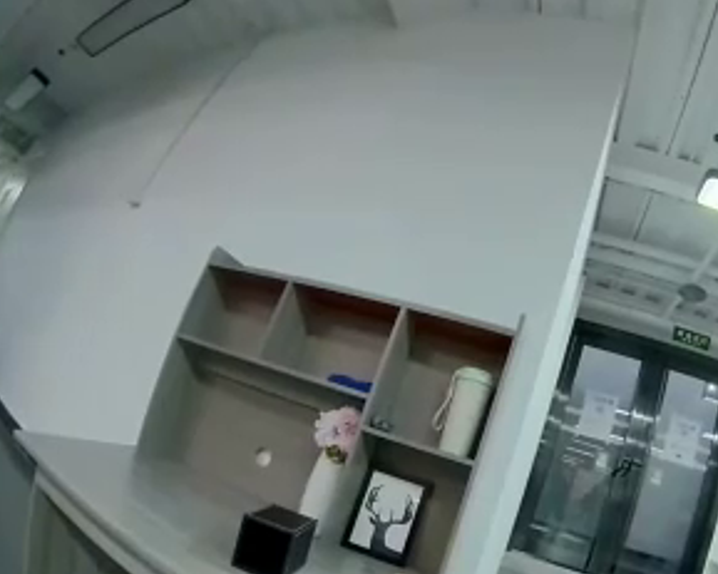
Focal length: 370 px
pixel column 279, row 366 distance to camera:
882 mm
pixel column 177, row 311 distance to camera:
1389 mm
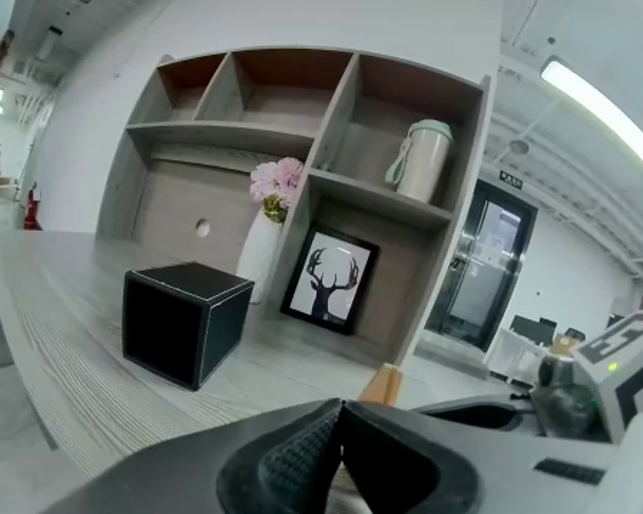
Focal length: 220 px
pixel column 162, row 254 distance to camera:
570 mm
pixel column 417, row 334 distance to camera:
317 mm
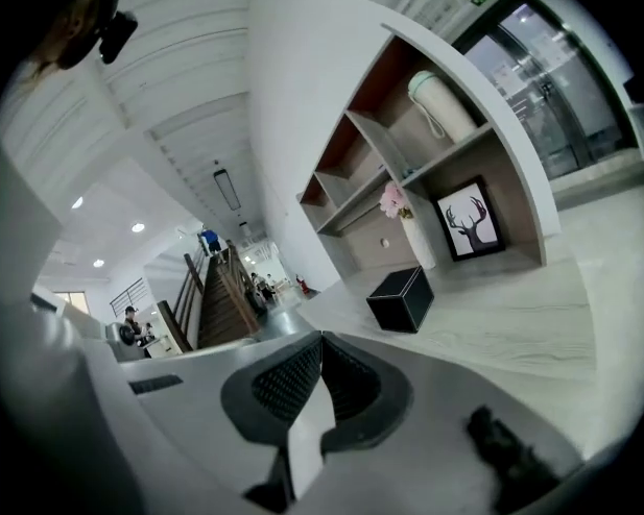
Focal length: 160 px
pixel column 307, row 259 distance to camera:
2155 mm
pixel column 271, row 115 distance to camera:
999 mm
